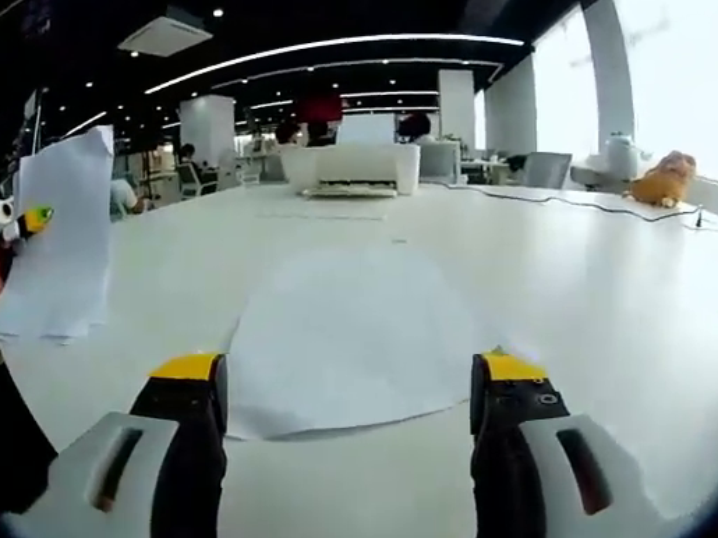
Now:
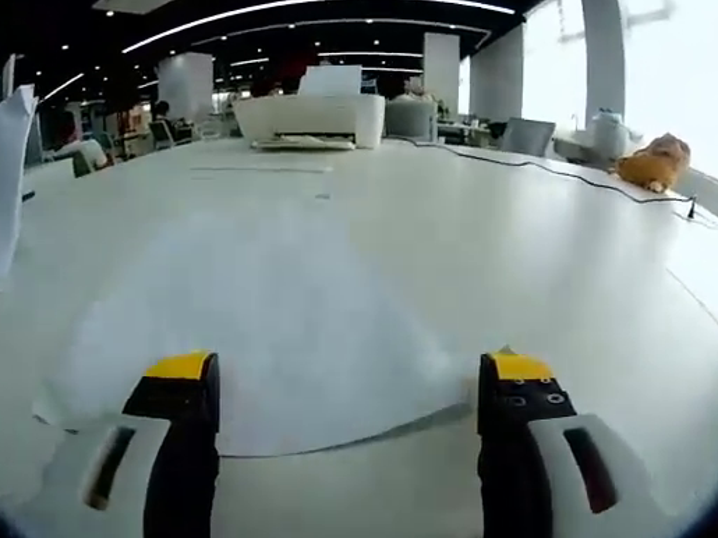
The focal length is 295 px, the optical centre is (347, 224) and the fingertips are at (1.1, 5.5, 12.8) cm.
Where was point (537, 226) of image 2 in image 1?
[565, 254]
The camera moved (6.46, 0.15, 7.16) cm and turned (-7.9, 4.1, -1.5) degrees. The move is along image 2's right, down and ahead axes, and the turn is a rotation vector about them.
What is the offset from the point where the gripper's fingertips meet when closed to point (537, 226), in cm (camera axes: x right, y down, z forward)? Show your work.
Match in image 1: (565, 254)
Lens distortion: too large to triangulate
Depth ≈ 28.0 cm
Right of the camera ≈ 21.2 cm
Down from the camera ≈ 0.2 cm
Offset = (right, down, depth) − fingertips = (21.2, 0.2, 28.0) − (1.1, 5.5, 12.8) = (20.1, -5.3, 15.2) cm
Between the fingers? no
